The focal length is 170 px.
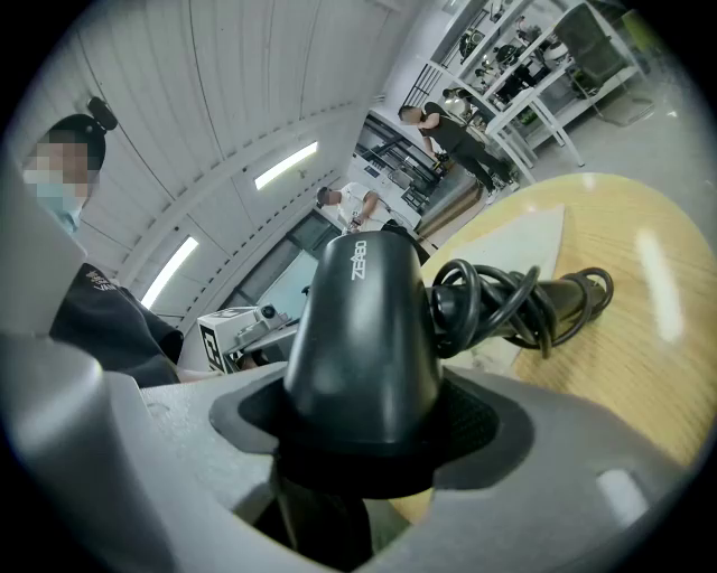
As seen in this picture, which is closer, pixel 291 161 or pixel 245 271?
pixel 291 161

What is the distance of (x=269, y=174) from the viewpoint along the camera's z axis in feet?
6.04

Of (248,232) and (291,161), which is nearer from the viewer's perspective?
(291,161)

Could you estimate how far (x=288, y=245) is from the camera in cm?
383.9

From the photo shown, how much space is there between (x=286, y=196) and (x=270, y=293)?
2.15 meters

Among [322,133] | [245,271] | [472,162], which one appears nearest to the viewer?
[472,162]

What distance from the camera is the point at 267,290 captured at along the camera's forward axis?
3.52 metres

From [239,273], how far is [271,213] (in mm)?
1468

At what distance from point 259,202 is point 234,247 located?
104.1 centimetres

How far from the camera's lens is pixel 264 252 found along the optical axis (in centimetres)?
348.9

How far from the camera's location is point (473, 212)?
2.26 metres

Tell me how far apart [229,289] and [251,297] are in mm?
515

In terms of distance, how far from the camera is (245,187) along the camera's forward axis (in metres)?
2.12

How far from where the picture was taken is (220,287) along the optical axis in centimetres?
288.6

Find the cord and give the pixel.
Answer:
[504, 302]

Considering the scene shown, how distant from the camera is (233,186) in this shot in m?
1.90

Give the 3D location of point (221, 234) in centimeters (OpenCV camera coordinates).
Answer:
(-235.4, -80.4, 231.8)

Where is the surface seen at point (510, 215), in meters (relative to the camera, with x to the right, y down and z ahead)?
(0.318, -0.144, 0.281)
